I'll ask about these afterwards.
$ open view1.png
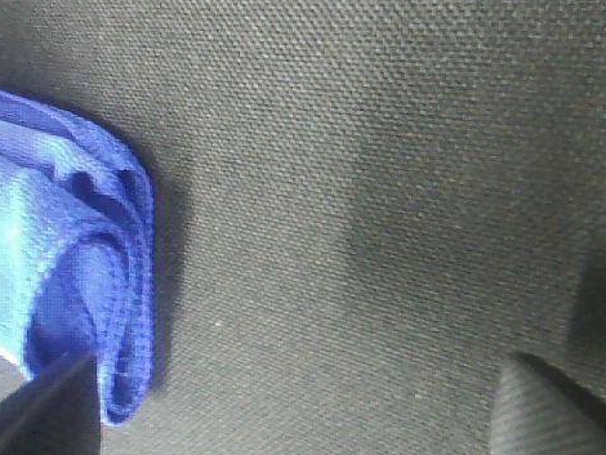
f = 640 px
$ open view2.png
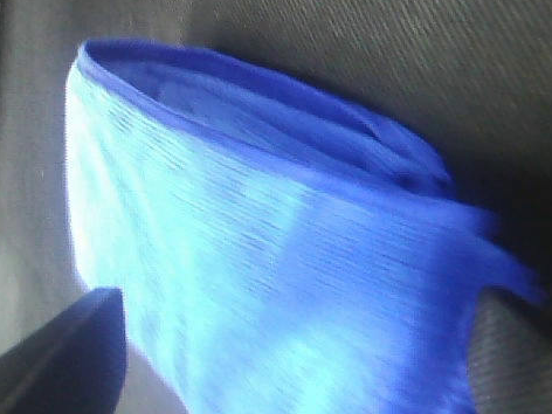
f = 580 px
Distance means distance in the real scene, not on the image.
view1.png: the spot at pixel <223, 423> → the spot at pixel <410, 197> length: 9.4 centimetres
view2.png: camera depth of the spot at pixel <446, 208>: 12.3 centimetres
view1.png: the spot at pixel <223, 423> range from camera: 19.2 centimetres
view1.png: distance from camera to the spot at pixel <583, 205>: 12.5 centimetres
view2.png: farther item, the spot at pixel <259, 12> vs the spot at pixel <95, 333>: The spot at pixel <259, 12>
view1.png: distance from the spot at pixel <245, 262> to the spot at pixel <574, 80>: 9.1 centimetres
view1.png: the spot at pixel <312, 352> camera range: 16.8 centimetres
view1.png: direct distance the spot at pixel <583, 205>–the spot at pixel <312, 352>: 7.6 centimetres
